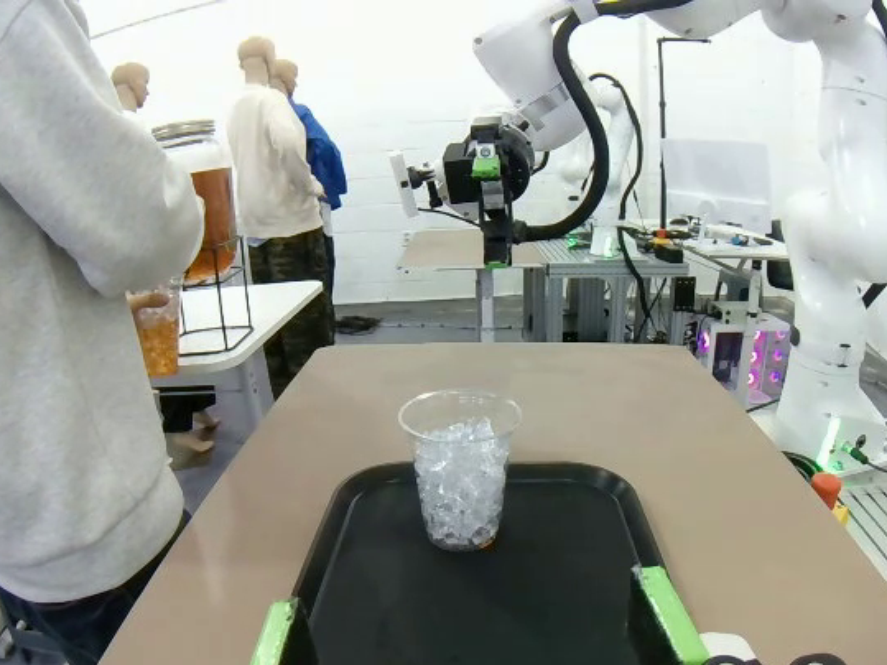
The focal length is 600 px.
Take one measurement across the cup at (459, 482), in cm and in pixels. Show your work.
True size ≈ 12.6 cm
Edges: (459, 390), (459, 550)
Apparent size = 550 − 390 = 160 px
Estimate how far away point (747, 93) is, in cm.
339.8
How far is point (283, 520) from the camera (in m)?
0.504
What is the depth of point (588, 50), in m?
3.291
